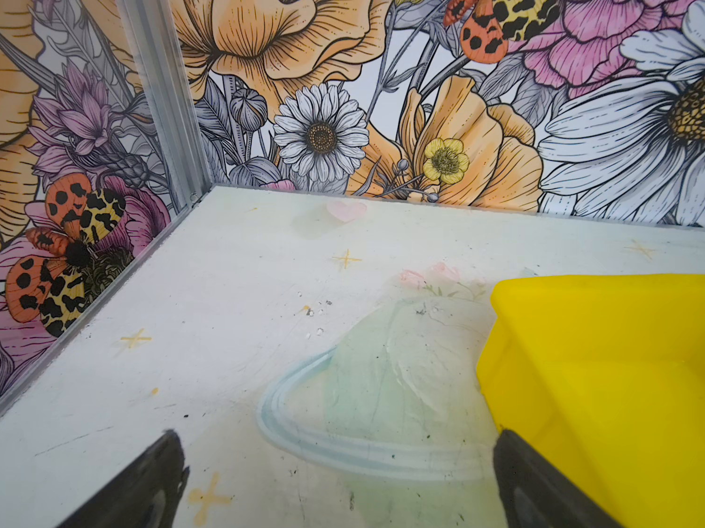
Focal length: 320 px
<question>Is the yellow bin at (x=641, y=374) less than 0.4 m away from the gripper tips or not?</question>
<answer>Yes.</answer>
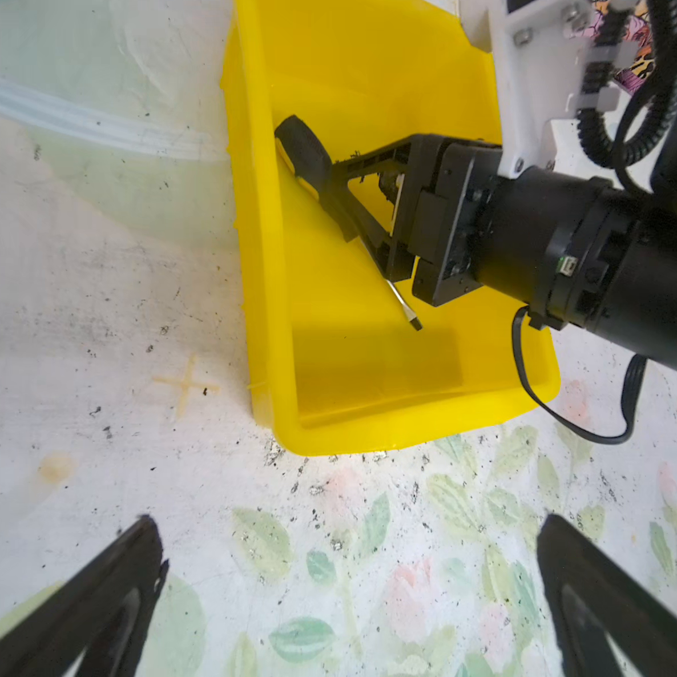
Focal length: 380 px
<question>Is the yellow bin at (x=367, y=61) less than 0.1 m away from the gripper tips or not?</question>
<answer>No.</answer>
